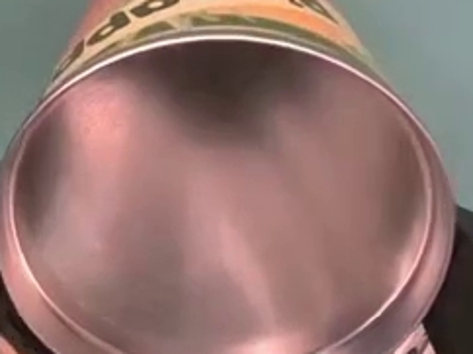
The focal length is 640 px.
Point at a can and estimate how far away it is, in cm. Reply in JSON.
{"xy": [227, 204], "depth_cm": 9.9}
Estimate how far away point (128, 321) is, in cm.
9.9
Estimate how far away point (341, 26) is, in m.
0.10
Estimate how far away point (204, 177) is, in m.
0.10
